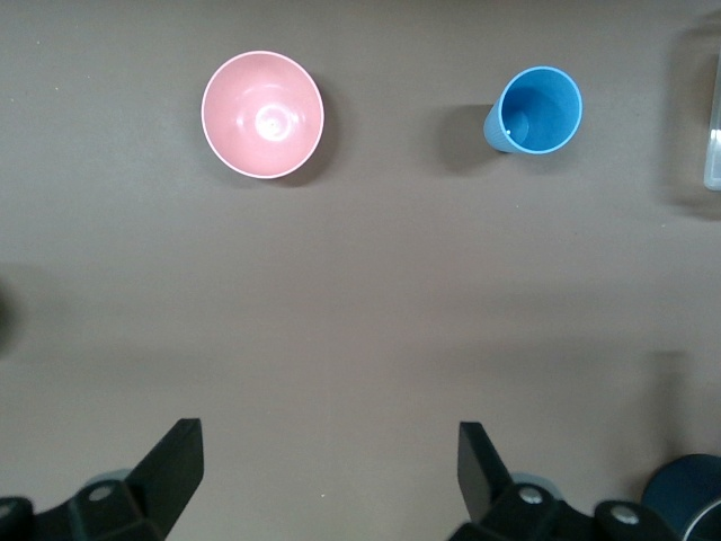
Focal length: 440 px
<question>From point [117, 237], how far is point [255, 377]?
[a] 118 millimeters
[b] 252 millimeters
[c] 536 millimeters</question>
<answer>[b]</answer>
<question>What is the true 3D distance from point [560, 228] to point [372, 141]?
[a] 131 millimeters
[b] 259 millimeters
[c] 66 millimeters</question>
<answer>[b]</answer>
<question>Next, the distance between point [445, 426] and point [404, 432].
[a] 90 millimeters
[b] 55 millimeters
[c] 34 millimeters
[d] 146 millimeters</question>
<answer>[b]</answer>
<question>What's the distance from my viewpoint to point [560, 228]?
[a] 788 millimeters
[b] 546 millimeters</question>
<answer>[b]</answer>
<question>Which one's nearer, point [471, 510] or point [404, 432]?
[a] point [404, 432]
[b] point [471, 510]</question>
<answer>[b]</answer>
